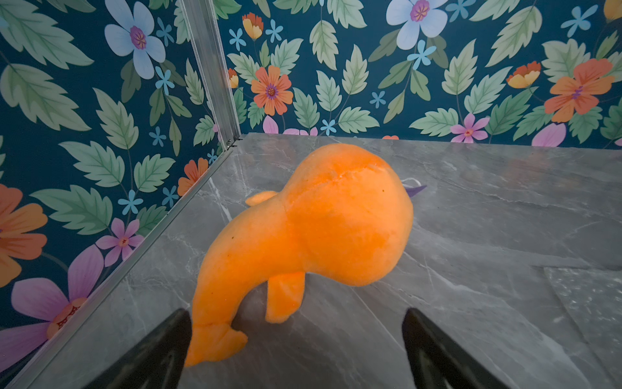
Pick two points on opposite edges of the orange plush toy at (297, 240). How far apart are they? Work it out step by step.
Real size: about 18.6 cm
Edges: (195, 293), (402, 186)
Size in pixels = sqrt((402 - 195)^2 + (293 - 186)^2) = 233 px
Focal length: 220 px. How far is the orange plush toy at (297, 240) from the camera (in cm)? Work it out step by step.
Distance from the camera = focal length * real size / size in pixels = 220 * 18.6 / 233 = 17.6 cm
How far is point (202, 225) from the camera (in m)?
0.286
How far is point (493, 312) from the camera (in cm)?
18.2
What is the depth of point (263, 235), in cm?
17.5
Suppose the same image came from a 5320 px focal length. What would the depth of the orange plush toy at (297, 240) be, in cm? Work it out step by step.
Distance from the camera = focal length * real size / size in pixels = 5320 * 18.6 / 233 = 424.7 cm
